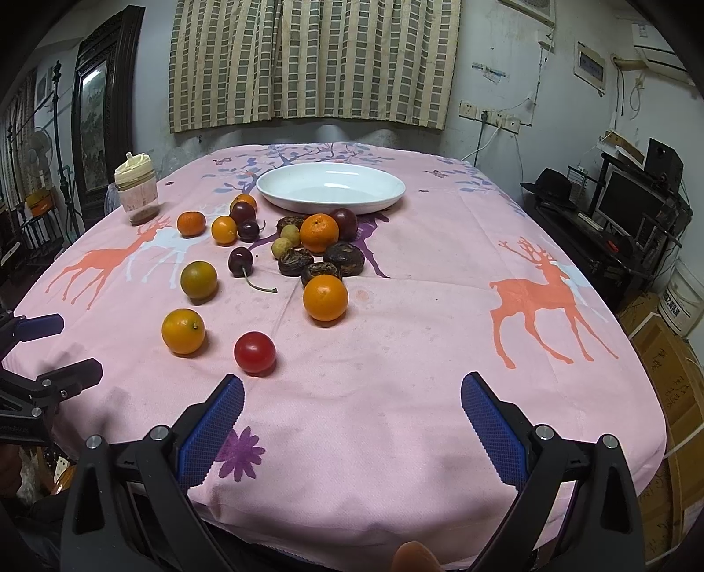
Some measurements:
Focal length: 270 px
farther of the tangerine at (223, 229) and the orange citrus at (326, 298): the tangerine
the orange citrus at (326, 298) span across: 4 cm
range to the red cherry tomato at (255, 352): 17 cm
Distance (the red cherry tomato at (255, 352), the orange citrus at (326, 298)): 7 cm
